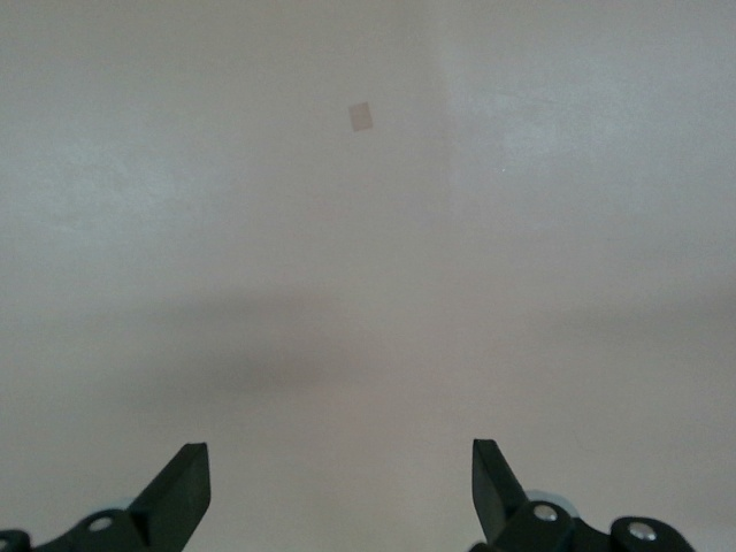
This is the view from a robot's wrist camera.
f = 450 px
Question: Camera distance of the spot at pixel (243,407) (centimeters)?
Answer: It's roughly 58.4cm from the lens.

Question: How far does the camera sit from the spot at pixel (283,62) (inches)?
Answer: It's 20.0in away.

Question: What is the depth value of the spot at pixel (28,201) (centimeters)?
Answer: Estimated at 54.5cm.

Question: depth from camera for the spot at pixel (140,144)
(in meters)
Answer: I'd estimate 0.529m.

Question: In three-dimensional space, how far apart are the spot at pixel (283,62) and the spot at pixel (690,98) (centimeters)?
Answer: Around 46.6cm, point to point.

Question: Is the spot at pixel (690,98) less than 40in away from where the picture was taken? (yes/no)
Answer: yes

